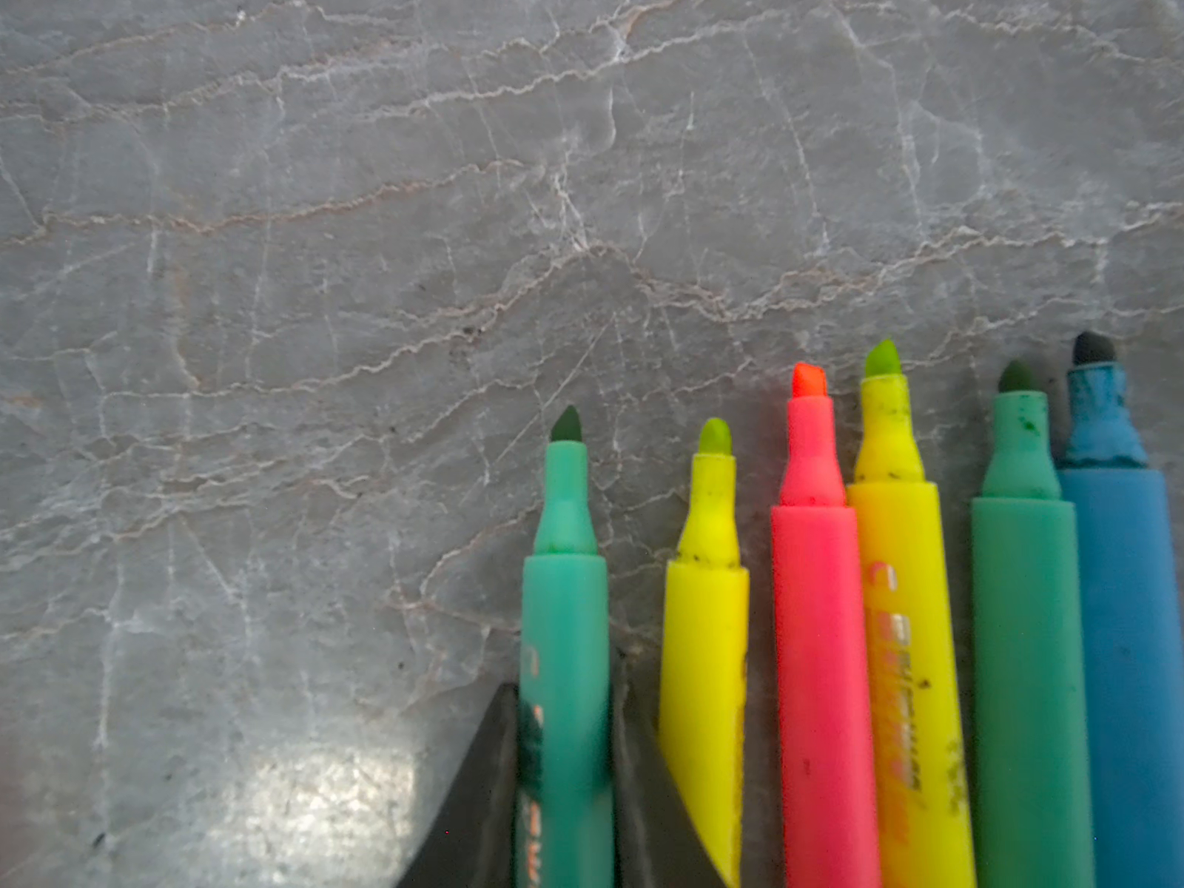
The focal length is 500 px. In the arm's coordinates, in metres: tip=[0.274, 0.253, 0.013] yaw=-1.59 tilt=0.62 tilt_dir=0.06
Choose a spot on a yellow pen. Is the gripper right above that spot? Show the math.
Yellow pen: pixel (922, 790)
Where the gripper would land: (557, 713)
Offset right in the image ≈ 0.061 m
Offset up in the image ≈ -0.009 m
Image right, in the arm's axes = (cos(yaw), sin(yaw)) = (cos(-1.59), sin(-1.59)) = (-0.019, -1.000)
Image up, in the arm's axes = (-sin(yaw), cos(yaw)) = (1.000, -0.019)
Move = offset right × image right + offset up × image up = 0.061 × (-0.019, -1.000) + (-0.009) × (1.000, -0.019) = (-0.010, -0.061) m
New position = tip + move = (0.274, 0.253) + (-0.010, -0.061) = (0.264, 0.192) m
Length of the move = √((-0.010)² + (-0.061)²) = 0.062 m
Lined up (within 0.02 m)? 0.062 ≥ 0.02, so no
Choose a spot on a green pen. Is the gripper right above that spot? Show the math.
Green pen: pixel (567, 784)
Where the gripper would land: (557, 713)
Offset right in the image ≈ 0.002 m
Offset up in the image ≈ -0.005 m
Image right, in the arm's axes = (cos(yaw), sin(yaw)) = (cos(-1.59), sin(-1.59)) = (-0.019, -1.000)
Image up, in the arm's axes = (-sin(yaw), cos(yaw)) = (1.000, -0.019)
Move = offset right × image right + offset up × image up = 0.002 × (-0.019, -1.000) + (-0.005) × (1.000, -0.019) = (-0.005, -0.002) m
New position = tip + move = (0.274, 0.253) + (-0.005, -0.002) = (0.269, 0.251) m
Length of the move = √((-0.005)² + (-0.002)²) = 0.005 m
Lined up (within 0.02 m)? 0.005 < 0.02, so yes
